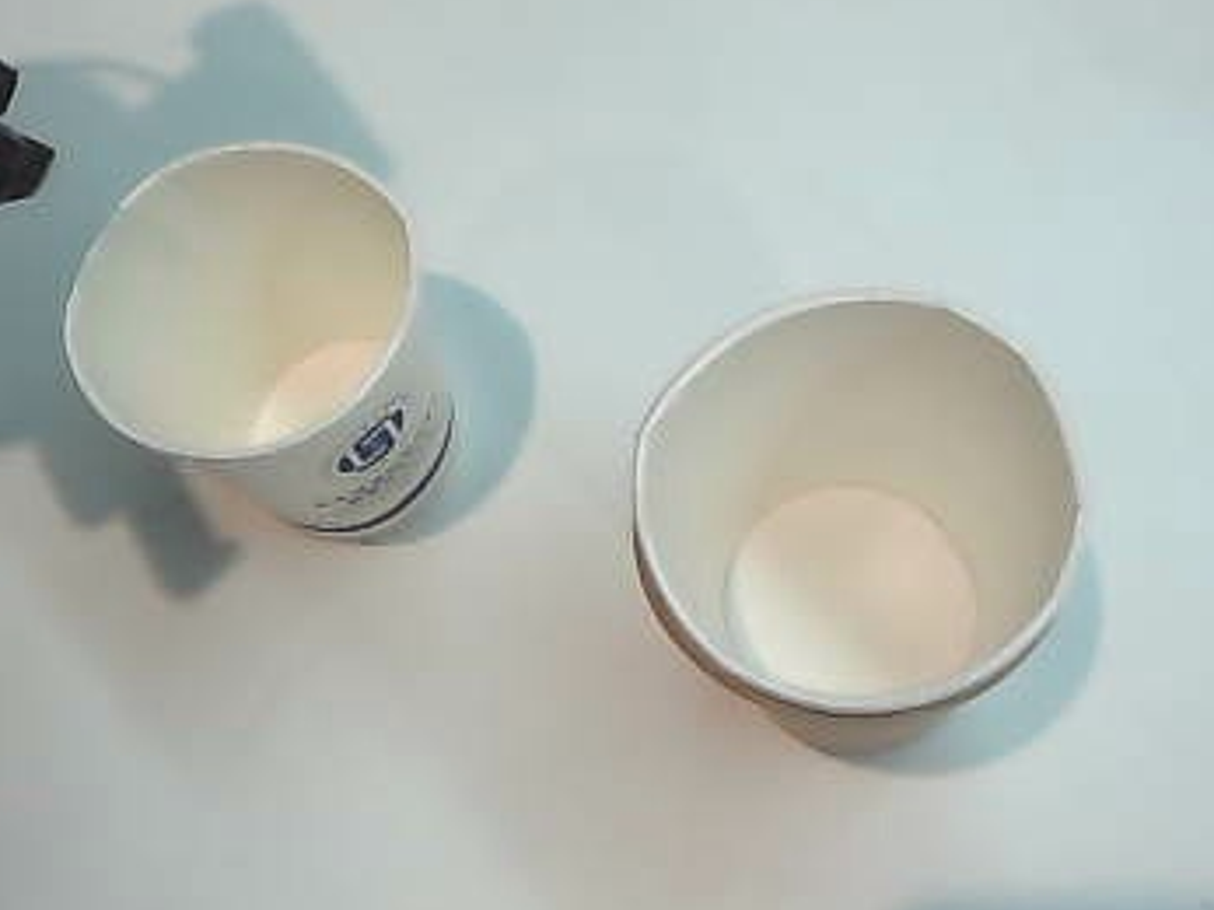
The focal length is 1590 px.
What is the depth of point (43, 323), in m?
0.432
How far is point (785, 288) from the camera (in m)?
0.395
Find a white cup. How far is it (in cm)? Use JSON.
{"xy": [246, 327], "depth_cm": 38.1}
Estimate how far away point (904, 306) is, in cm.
27.9
